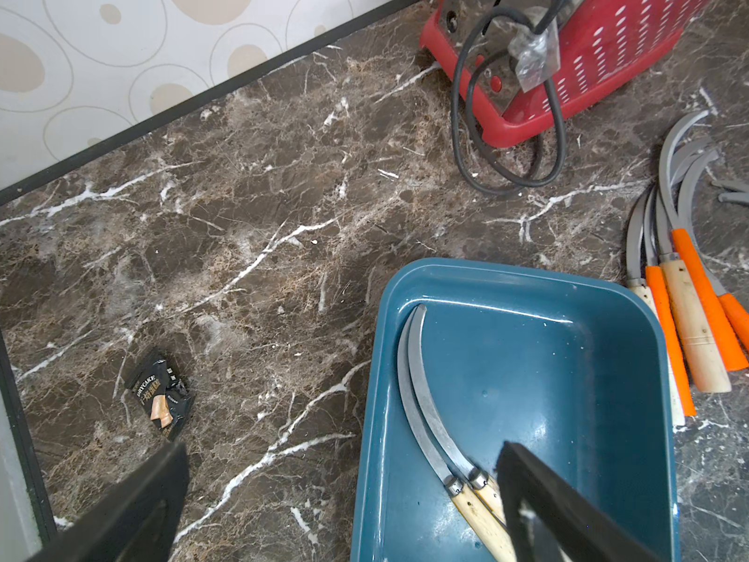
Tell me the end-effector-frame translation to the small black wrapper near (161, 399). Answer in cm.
left 18.4, down 15.5, forward 17.0

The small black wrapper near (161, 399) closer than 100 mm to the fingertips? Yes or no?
No.

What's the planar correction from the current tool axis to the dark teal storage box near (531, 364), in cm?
right 19.8, down 13.6

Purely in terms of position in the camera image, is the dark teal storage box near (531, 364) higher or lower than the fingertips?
Higher.

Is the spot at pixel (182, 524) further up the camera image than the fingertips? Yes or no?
No.

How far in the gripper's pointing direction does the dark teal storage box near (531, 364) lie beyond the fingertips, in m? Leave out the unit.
0.196

